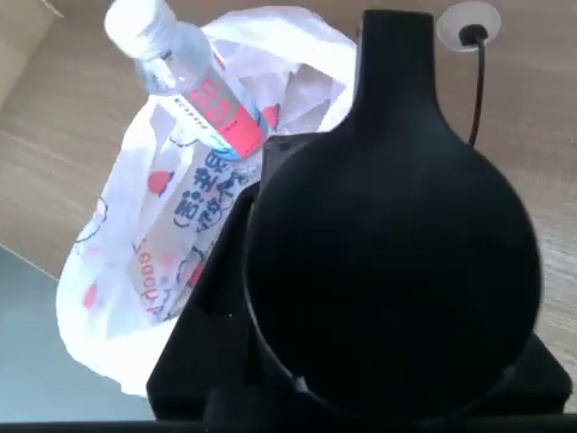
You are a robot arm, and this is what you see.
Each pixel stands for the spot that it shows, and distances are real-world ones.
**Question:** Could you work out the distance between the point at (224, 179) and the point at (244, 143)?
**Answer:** approximately 0.079 m

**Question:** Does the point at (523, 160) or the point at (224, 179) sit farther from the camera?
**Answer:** the point at (224, 179)

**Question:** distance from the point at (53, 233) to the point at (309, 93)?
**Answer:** approximately 0.351 m

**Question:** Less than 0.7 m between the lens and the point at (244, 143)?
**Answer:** yep

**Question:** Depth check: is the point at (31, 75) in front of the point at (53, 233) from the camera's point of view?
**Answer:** nope

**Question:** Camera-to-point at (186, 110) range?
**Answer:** approximately 0.286 m

